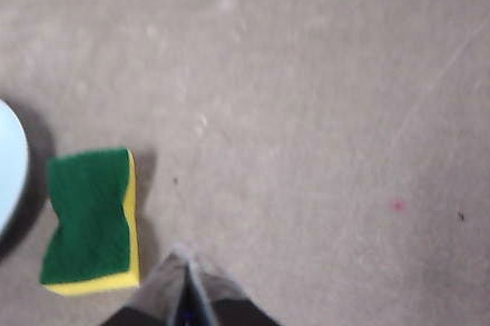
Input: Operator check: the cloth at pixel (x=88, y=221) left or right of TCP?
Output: Left, that's it.
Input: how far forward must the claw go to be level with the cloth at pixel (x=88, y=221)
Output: 20.2 cm.
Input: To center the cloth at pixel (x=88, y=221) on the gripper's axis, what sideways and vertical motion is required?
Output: The gripper should go 7.0 cm left and 9.4 cm down.
